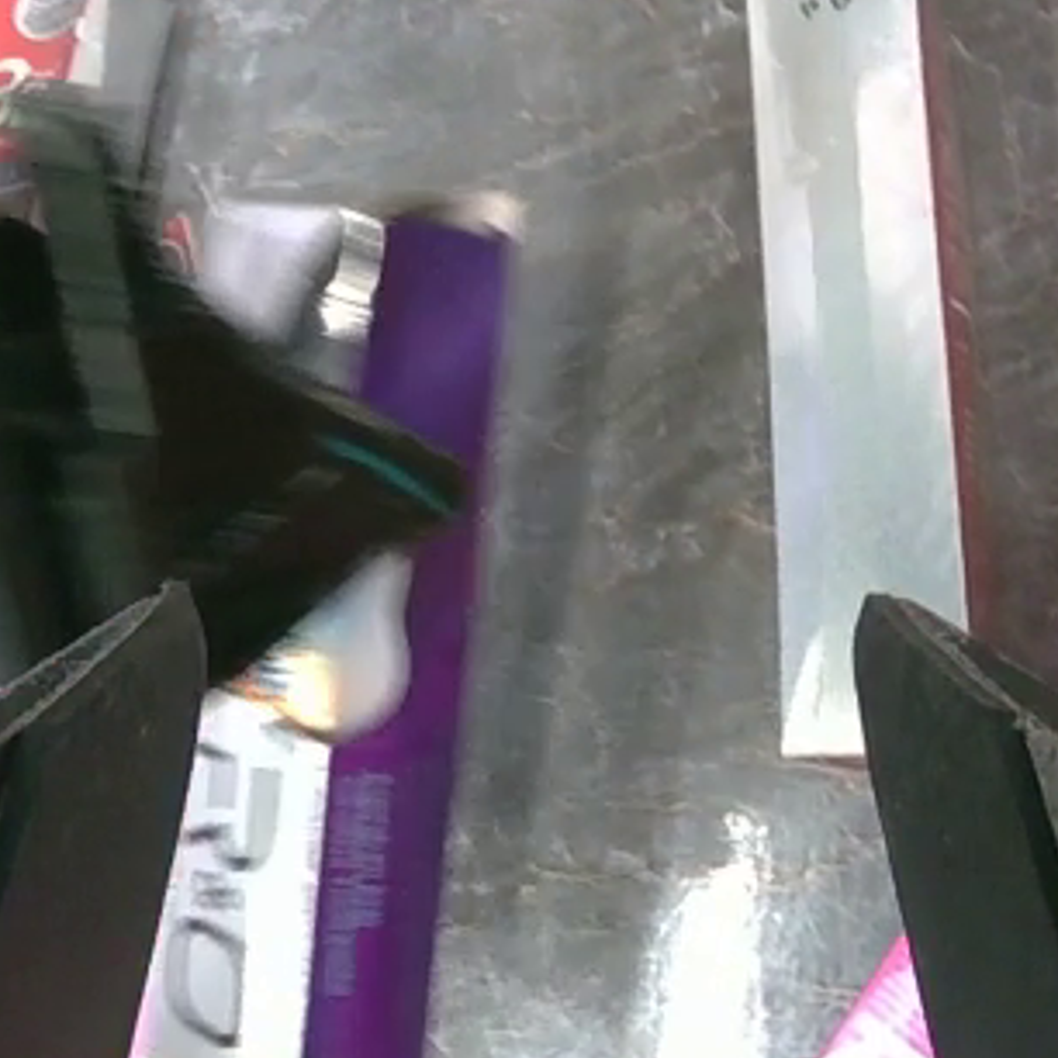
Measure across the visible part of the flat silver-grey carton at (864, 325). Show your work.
True size ≈ 4.0 cm
Edge pixels: (766, 330), (956, 321)
Size in the image = √((956 − 766)² + (330 − 321)²) = 190 px
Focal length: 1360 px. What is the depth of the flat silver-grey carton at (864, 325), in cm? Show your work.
Depth = focal length × true size ÷ size in the image = 1360 × 4.0 ÷ 190 = 28.6 cm
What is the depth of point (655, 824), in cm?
34.1
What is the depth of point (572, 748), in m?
0.356
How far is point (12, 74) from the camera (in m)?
0.470
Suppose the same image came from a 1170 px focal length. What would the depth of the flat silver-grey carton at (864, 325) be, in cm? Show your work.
Depth = focal length × true size ÷ size in the image = 1170 × 4.0 ÷ 190 = 24.6 cm
